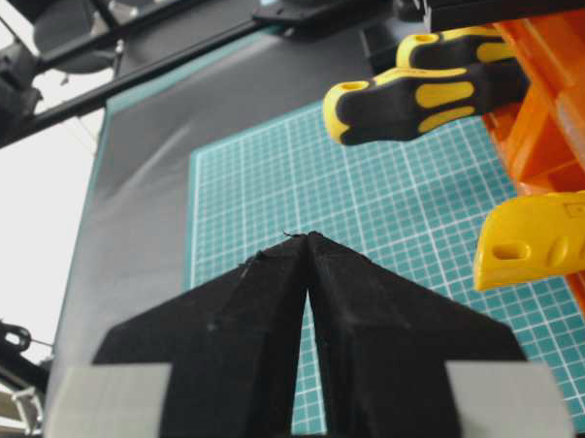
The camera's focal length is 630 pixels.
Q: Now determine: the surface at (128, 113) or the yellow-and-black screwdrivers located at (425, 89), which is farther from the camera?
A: surface at (128, 113)
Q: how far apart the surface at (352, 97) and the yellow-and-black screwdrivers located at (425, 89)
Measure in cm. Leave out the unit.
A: 3.1
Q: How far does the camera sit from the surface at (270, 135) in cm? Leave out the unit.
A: 59.9
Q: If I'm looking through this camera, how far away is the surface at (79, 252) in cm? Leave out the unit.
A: 60.5
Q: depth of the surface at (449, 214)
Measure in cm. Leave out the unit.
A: 45.8
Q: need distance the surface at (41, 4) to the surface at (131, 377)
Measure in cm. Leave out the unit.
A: 190.0
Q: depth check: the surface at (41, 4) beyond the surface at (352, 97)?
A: Yes
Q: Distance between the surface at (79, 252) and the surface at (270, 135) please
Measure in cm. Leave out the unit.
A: 21.5
